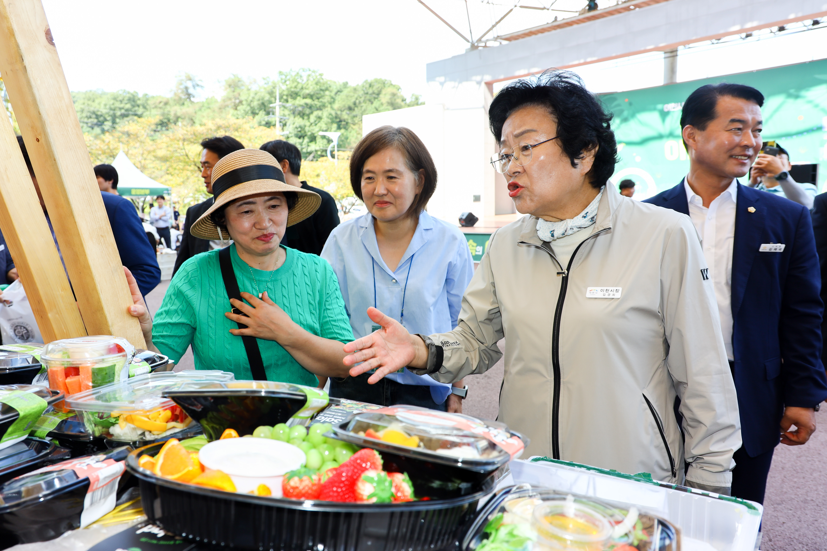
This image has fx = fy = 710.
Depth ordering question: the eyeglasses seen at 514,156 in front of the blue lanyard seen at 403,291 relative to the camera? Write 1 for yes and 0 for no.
1

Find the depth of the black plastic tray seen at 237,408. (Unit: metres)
~0.97m.

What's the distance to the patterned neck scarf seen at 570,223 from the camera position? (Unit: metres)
~1.39m.

